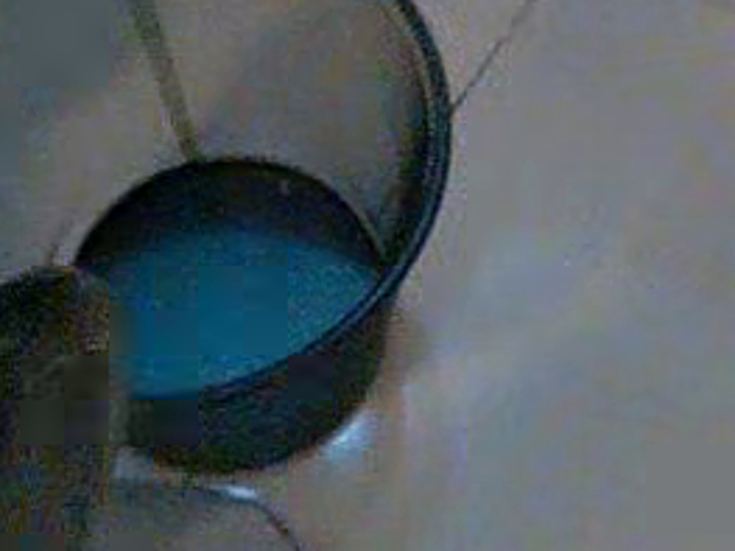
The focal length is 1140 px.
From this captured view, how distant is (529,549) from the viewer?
24.37 inches

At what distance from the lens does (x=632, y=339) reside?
25.77 inches

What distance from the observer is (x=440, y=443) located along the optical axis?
637mm

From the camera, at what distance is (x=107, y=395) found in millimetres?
94

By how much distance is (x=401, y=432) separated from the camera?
0.64 meters

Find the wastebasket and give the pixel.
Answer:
[171, 222]

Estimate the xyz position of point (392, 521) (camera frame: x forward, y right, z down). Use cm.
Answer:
(62.4, 1.4, 13.3)

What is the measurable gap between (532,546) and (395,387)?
114 mm

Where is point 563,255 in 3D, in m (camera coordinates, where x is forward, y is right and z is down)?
(0.667, 0.115, -0.012)

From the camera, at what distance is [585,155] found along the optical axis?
68.3cm

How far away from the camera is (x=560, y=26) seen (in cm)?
70.3

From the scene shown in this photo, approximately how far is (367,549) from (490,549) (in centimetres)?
6.6

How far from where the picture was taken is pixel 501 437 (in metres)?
0.64
